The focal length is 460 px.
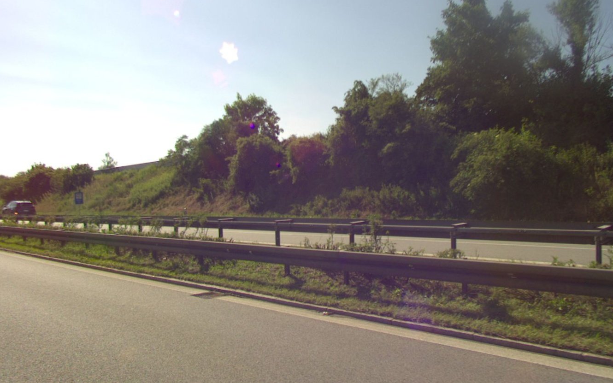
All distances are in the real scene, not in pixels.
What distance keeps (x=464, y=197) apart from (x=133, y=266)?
17.3m

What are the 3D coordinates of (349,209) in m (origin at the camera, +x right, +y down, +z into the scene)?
(2.66, 1.11, 28.58)

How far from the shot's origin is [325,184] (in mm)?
32847

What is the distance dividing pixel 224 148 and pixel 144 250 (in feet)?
112

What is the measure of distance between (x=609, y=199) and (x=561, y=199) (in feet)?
5.87

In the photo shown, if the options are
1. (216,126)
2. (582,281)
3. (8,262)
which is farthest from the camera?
(216,126)

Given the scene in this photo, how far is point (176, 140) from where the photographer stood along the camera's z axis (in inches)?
1935

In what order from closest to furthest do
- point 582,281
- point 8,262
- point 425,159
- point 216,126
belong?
point 582,281, point 8,262, point 425,159, point 216,126

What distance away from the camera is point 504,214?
2196 cm

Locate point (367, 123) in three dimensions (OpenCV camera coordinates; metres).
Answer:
(3.93, -4.27, 29.87)

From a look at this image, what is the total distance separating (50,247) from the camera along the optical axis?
16.1 meters

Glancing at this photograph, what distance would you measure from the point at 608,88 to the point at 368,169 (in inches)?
552

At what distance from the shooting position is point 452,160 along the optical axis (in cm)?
2498

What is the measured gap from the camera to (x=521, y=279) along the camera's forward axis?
5377mm

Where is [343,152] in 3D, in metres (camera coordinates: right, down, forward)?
(2.53, -2.58, 31.81)

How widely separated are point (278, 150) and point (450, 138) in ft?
58.2

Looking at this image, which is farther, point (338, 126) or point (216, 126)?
point (216, 126)

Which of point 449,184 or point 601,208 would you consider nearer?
point 601,208

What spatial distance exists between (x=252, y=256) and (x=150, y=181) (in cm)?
4943

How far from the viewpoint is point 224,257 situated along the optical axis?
8953mm

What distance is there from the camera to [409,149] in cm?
2632

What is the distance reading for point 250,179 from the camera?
1458 inches

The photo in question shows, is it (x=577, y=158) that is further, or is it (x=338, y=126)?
(x=338, y=126)
